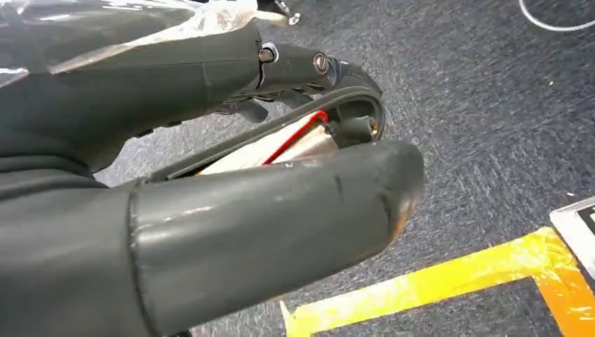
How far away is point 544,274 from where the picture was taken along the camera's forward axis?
0.48 meters

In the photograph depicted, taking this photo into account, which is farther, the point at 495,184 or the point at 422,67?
the point at 422,67

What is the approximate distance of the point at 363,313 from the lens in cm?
61.3

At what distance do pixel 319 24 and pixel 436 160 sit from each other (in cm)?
66.5

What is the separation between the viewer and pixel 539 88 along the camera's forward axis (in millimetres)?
586

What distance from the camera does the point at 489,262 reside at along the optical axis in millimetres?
529

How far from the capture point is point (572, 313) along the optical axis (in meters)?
0.45

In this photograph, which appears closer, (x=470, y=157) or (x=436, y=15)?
(x=470, y=157)

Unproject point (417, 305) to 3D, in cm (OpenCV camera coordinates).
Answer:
(21.7, 25.6, 56.4)

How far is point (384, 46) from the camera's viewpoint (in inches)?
32.86

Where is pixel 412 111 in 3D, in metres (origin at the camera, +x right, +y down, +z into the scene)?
(0.261, -0.140, 0.715)

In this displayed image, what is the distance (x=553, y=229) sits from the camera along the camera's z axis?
496mm

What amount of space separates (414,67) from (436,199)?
0.35 metres

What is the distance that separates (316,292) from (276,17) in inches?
37.65

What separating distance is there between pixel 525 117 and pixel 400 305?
44.0 cm

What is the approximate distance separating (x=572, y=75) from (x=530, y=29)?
145 millimetres

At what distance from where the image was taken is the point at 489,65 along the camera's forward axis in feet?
2.15

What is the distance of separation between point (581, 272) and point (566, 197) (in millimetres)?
121

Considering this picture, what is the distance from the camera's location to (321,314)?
0.66 metres

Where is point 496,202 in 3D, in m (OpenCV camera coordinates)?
(0.361, 0.061, 0.556)
